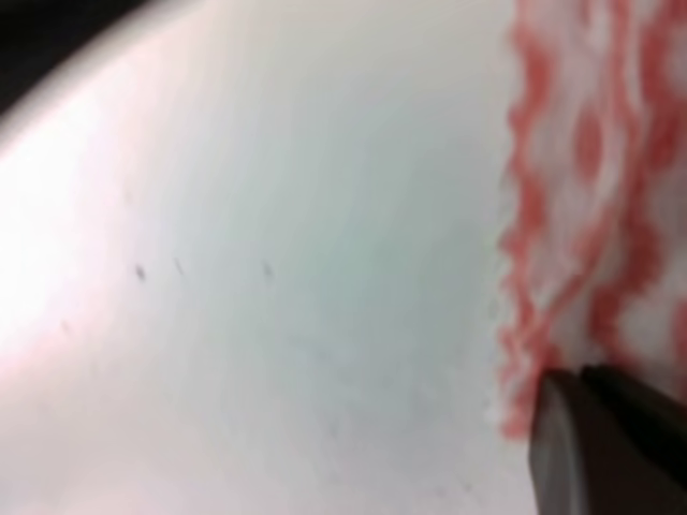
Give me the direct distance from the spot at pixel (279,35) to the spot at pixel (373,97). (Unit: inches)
approx 1.0 inches
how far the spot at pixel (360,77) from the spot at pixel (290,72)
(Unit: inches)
Close to 0.7 inches.
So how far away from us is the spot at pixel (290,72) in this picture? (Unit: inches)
Maybe 5.8 inches.
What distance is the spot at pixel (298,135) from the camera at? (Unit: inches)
Approximately 5.9 inches.
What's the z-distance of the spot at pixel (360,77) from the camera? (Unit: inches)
About 5.5 inches.
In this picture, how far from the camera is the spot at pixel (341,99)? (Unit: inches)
About 5.6 inches from the camera.
